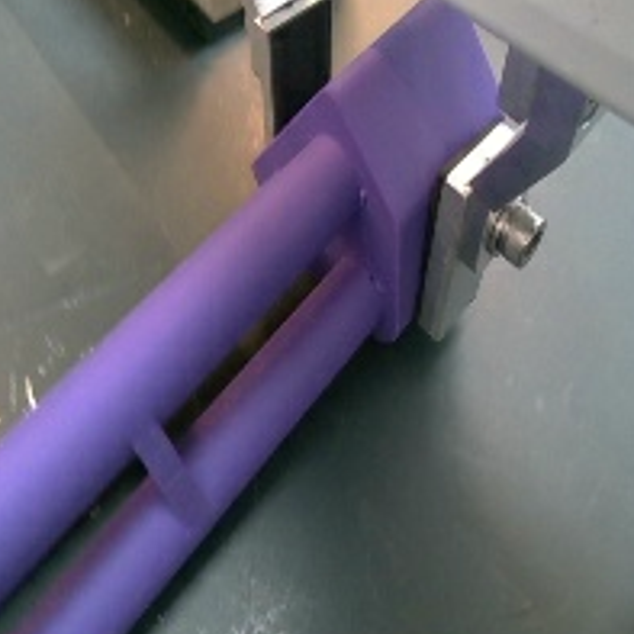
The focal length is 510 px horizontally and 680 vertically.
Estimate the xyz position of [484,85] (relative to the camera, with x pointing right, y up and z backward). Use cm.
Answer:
(4.1, 4.3, -12.2)

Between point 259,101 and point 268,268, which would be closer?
point 268,268

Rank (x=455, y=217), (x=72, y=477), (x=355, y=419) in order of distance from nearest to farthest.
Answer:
1. (x=72, y=477)
2. (x=455, y=217)
3. (x=355, y=419)

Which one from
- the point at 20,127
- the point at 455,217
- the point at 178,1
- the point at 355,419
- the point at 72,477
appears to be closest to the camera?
the point at 72,477

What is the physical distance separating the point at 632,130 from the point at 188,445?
0.188m

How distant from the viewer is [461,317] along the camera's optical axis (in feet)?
0.491

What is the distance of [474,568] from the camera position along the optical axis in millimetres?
117

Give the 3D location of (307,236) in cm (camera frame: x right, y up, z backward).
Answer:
(-0.2, 1.3, -10.6)

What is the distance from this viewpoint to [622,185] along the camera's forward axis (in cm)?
17.7

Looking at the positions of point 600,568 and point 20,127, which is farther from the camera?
point 20,127

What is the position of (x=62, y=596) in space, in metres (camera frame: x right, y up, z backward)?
(-0.049, -0.041, -0.098)

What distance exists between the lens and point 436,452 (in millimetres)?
130

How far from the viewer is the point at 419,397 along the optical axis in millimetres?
137

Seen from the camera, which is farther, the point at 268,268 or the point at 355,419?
the point at 355,419

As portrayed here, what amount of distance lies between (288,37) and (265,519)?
3.79 inches

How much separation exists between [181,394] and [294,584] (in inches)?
1.75

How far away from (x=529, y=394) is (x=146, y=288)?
11.3cm

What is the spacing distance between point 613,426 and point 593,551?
2.9 cm

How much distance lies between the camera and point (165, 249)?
158 mm

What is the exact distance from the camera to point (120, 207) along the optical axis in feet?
0.543

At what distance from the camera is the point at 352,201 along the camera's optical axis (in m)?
0.112

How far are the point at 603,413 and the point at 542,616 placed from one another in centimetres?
4.8

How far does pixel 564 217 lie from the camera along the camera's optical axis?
0.169 meters
